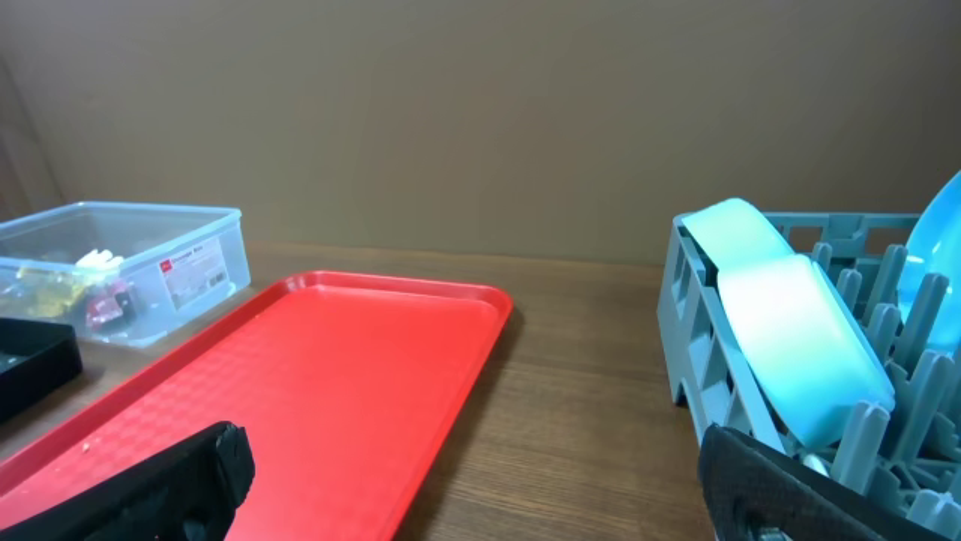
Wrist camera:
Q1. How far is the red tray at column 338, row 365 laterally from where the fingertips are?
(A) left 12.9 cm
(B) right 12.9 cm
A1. (A) left 12.9 cm

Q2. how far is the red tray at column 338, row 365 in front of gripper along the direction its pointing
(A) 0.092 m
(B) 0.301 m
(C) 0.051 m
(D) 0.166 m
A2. (B) 0.301 m

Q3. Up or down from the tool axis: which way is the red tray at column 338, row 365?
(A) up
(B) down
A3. (B) down

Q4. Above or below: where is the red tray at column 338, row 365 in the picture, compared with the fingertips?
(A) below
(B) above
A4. (B) above

